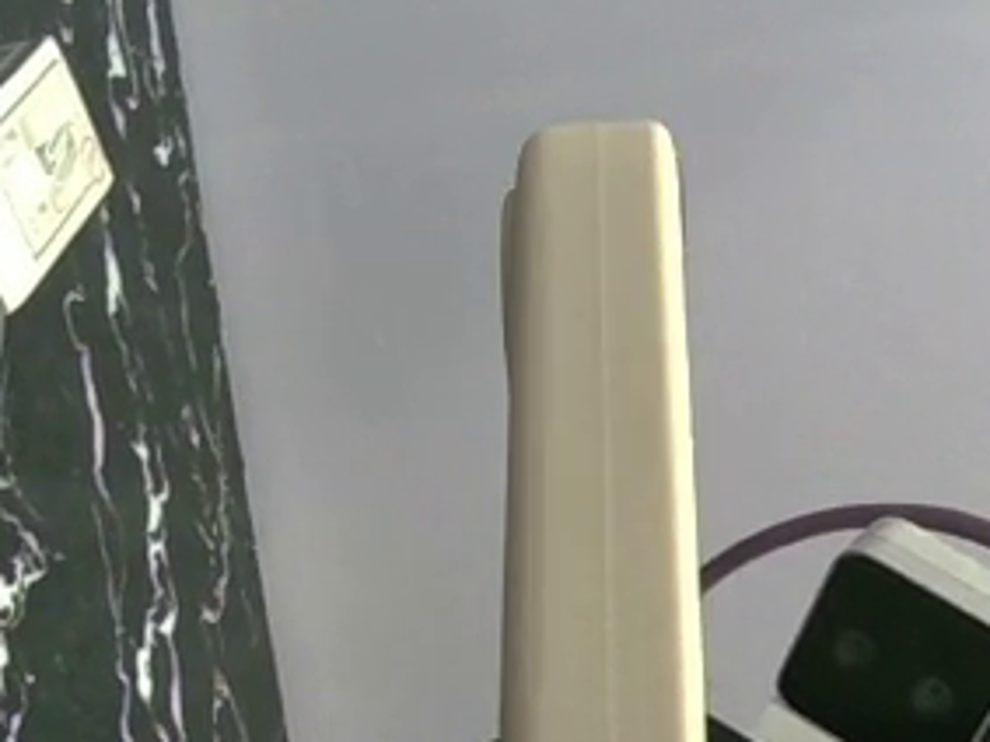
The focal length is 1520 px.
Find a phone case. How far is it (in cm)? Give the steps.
Pixel: (599, 519)
Opposite edges: (501, 729), (704, 729)
Size in the image = 704 - 501 = 203 px
Real size ~ 1.3 cm
Depth = focal length * real size / size in the image = 1520 * 1.3 / 203 = 9.7 cm
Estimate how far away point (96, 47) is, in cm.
63.0
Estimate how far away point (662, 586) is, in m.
0.097
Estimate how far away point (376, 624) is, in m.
0.772
